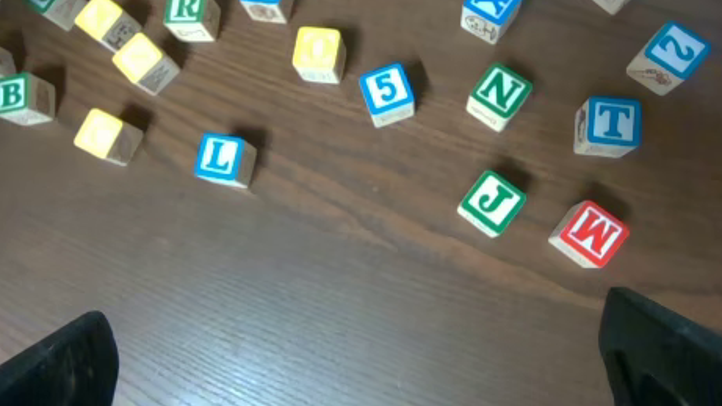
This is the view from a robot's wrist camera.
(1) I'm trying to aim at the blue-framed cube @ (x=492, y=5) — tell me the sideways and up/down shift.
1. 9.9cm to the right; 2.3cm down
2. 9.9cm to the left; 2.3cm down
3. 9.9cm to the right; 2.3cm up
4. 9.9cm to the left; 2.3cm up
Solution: 3. 9.9cm to the right; 2.3cm up
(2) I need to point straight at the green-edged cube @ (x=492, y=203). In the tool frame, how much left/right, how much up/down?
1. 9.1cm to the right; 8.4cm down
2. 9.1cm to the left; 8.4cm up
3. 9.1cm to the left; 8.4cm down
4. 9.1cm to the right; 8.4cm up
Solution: 1. 9.1cm to the right; 8.4cm down
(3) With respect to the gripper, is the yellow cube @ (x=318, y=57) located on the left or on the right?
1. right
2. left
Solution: 2. left
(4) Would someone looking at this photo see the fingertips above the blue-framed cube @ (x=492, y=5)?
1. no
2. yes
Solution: 1. no
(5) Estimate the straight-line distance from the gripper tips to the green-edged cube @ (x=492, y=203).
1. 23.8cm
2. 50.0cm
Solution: 1. 23.8cm
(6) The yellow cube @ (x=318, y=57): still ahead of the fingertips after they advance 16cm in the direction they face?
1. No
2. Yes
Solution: 2. Yes
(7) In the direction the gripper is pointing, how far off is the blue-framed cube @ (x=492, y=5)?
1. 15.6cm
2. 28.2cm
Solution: 2. 28.2cm
